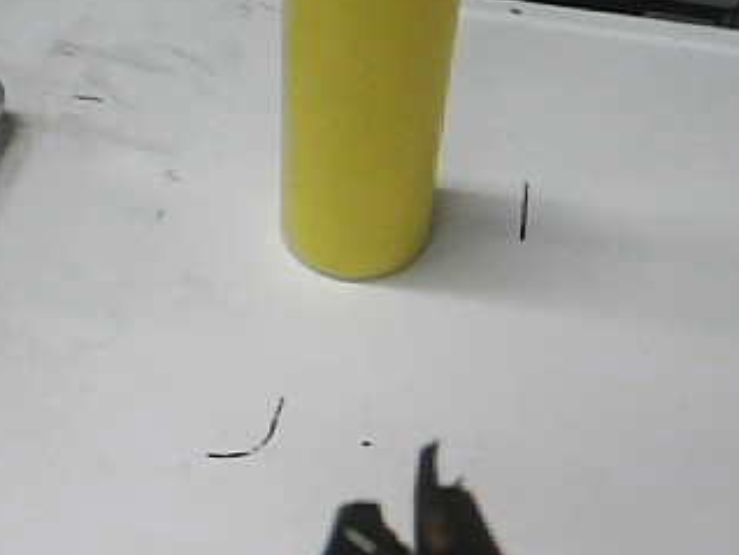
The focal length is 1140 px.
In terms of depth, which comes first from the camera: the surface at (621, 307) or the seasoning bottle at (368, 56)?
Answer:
seasoning bottle at (368, 56)
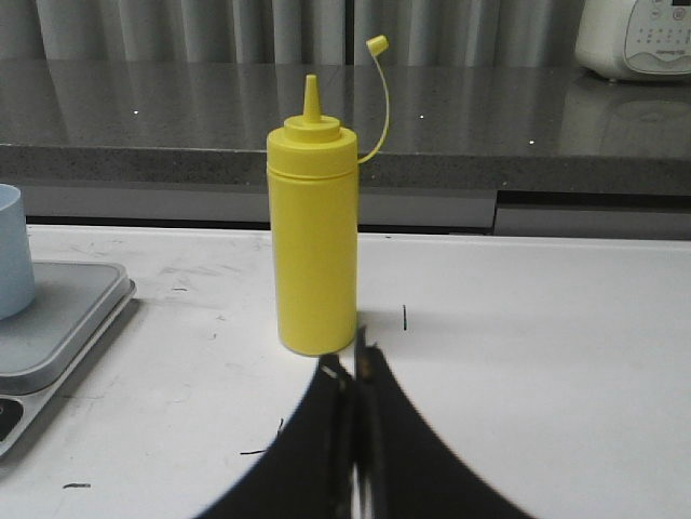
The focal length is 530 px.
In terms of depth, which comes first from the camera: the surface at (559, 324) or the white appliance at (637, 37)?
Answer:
surface at (559, 324)
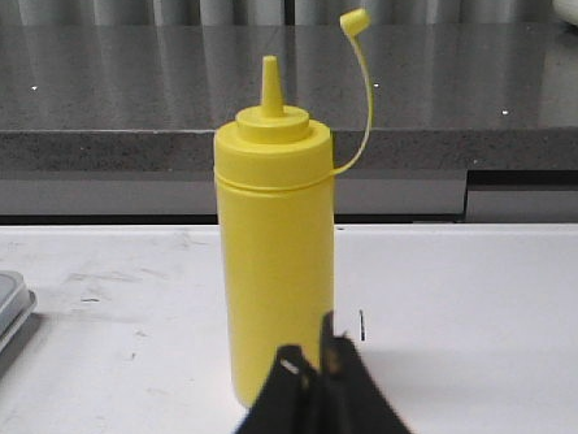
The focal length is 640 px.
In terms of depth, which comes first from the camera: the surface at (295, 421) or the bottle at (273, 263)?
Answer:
surface at (295, 421)
